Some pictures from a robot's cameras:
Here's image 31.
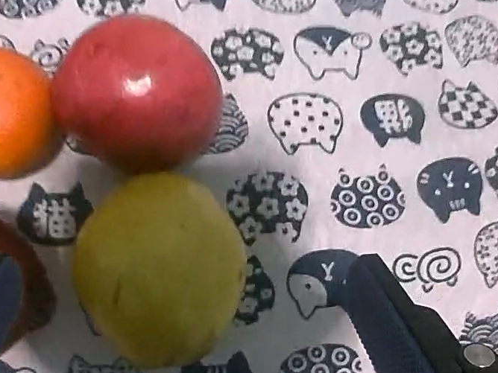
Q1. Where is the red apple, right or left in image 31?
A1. Left

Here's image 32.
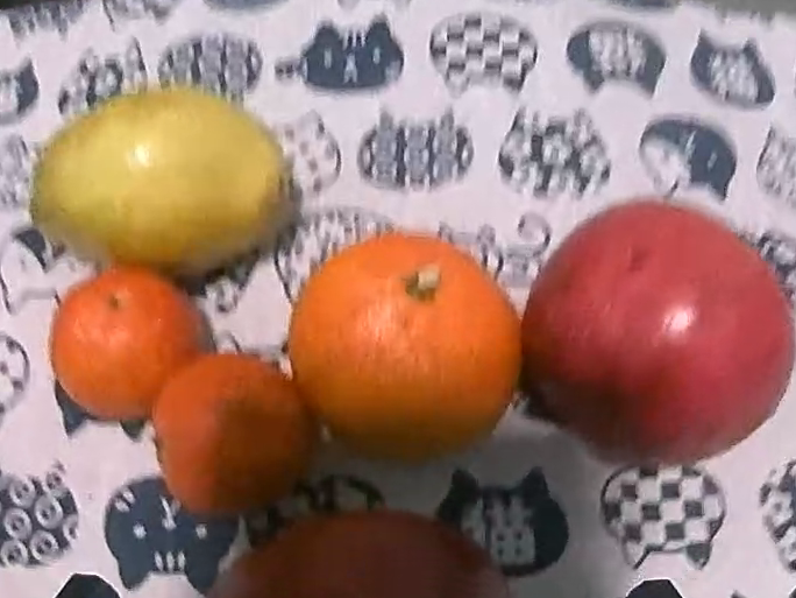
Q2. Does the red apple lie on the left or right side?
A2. Right

